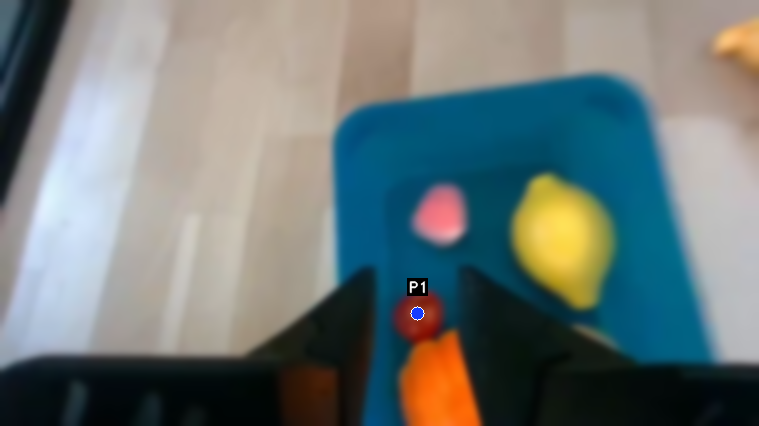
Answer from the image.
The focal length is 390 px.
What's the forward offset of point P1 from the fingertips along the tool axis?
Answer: 6.2 centimetres
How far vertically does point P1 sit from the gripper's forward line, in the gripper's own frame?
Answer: down 5.2 centimetres
